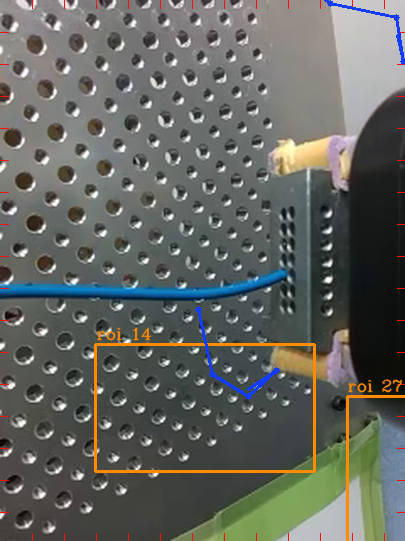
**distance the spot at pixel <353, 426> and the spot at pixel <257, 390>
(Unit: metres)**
0.100

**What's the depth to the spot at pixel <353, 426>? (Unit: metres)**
0.377

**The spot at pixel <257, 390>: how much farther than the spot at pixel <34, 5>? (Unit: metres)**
0.089

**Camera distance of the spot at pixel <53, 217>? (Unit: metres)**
0.251

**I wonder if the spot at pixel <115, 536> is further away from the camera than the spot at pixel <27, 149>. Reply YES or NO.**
YES.

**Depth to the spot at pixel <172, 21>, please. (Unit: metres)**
0.275

